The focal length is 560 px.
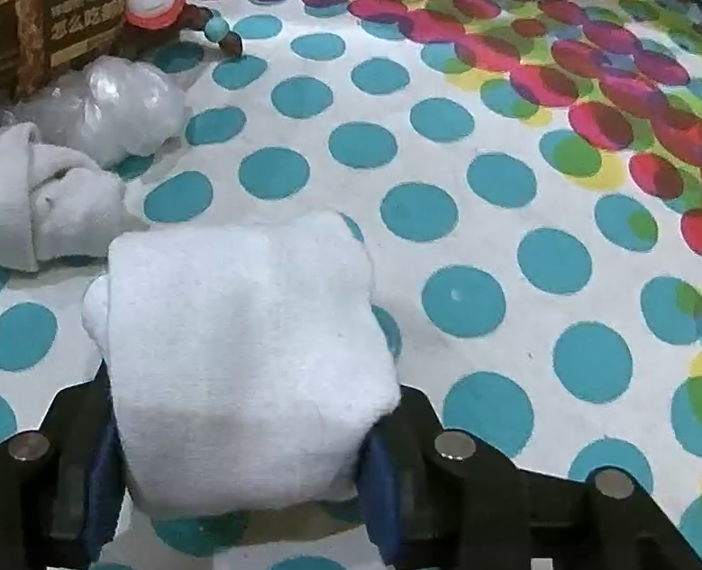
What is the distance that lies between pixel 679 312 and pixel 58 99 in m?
0.216

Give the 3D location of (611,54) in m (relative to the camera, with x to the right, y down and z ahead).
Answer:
(0.128, -0.101, 0.225)

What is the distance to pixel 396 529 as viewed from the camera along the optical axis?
0.235ft

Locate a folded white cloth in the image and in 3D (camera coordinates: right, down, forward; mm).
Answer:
[243, 354], at (-18, 12, 91)

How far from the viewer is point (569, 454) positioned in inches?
5.14

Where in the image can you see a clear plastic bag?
(117, 111)

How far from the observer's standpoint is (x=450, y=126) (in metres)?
0.197

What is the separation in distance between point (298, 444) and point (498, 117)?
155mm

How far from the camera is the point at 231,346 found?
0.299 ft

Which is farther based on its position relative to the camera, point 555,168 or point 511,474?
point 555,168

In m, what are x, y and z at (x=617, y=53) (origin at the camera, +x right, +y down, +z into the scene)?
(0.132, -0.101, 0.226)

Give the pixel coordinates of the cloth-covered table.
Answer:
(469,147)

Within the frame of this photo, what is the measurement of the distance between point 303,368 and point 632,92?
7.85 inches

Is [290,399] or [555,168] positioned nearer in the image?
[290,399]

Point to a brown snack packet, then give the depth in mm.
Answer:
(9,21), 138 mm

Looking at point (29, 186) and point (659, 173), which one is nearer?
point (29, 186)

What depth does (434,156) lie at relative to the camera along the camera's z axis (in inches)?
7.42

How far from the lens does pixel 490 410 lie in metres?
0.138

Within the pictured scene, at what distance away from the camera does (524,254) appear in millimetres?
165

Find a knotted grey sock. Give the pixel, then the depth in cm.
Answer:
(27, 201), 13.9 cm

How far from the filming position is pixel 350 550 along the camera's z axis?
11.9 cm

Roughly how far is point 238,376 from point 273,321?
0.038ft
